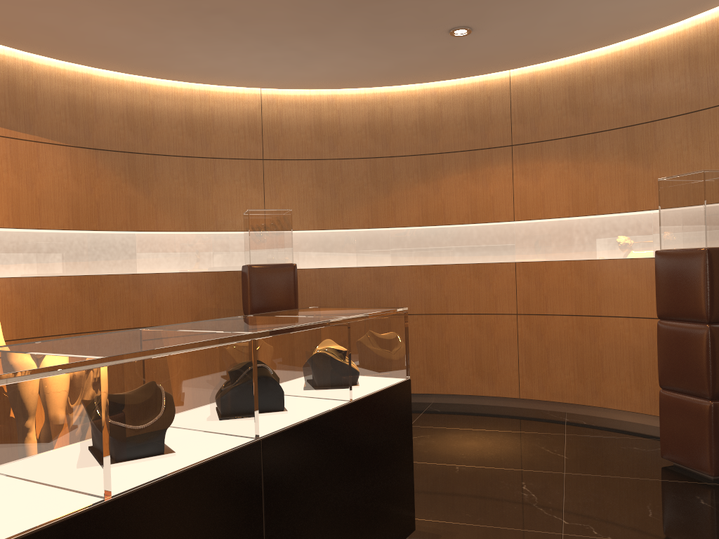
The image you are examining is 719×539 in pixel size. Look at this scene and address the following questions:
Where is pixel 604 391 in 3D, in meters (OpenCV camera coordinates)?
(2.22, 1.10, 5.63)

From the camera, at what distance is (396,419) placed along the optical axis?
310 cm

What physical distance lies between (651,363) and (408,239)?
2581mm

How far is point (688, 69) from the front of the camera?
498 cm

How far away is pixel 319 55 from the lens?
17.9 feet

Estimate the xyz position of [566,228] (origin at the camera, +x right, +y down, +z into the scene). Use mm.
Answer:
(1941, -386, 5846)

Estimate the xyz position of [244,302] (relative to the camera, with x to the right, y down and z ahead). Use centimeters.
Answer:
(-106, 31, 574)

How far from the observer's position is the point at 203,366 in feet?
6.39

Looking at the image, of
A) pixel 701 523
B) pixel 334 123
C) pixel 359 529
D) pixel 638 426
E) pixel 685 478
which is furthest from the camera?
pixel 334 123

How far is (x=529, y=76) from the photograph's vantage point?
603cm

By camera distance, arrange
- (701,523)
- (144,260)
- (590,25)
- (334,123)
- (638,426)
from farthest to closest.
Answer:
1. (334,123)
2. (144,260)
3. (638,426)
4. (590,25)
5. (701,523)

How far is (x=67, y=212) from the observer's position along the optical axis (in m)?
5.49

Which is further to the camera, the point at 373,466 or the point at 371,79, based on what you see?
the point at 371,79

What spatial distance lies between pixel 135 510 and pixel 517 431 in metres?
4.19

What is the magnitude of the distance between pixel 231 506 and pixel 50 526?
2.14ft

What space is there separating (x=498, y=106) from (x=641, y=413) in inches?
124

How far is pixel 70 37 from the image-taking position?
487cm

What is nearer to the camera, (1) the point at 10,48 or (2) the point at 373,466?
(2) the point at 373,466

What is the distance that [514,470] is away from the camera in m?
4.32

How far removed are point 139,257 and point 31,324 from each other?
1.12 m

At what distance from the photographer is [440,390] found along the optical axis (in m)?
6.46

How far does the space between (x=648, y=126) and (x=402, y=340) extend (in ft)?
11.2

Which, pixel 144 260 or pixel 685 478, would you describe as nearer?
pixel 685 478
